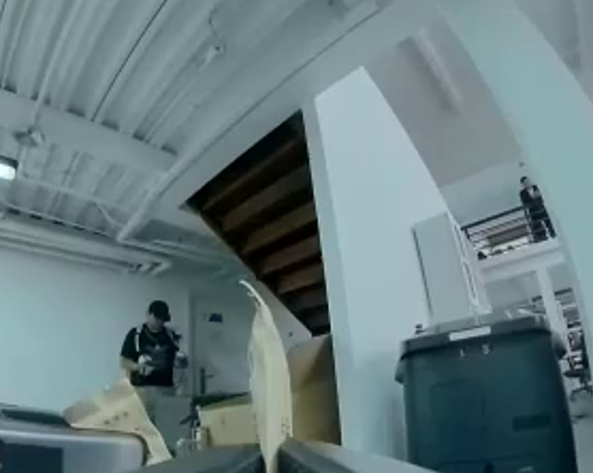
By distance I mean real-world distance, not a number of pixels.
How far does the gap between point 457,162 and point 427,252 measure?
15.746 feet

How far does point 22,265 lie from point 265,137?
2741 millimetres

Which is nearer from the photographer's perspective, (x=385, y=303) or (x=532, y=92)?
(x=532, y=92)

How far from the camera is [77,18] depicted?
4.202ft

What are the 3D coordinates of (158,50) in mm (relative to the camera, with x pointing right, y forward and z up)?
(-730, 1582, 1037)

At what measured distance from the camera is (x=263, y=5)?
1457mm

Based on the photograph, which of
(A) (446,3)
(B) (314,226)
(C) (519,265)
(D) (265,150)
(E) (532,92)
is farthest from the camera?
(C) (519,265)

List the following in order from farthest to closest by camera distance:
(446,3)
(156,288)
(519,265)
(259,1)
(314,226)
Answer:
(519,265)
(156,288)
(314,226)
(259,1)
(446,3)

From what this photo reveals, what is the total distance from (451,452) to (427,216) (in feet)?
7.088

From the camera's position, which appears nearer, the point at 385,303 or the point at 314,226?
the point at 385,303

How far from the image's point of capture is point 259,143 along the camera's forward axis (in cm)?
231.2

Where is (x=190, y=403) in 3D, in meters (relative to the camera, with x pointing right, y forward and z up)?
(-0.567, 1.521, -0.889)

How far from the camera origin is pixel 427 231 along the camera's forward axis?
215.5 centimetres

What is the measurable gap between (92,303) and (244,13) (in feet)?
10.082

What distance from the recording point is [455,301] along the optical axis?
6.137 ft

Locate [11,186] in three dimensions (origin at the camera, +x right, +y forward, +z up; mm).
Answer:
(-2533, 2316, 533)

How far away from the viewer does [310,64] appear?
154.3 centimetres

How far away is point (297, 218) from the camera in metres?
2.576

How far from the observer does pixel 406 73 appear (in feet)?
17.029

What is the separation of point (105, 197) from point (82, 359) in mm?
1656

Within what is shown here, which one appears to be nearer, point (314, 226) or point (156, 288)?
point (314, 226)

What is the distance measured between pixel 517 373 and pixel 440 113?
634.2 centimetres

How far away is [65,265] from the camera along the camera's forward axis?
2.968m
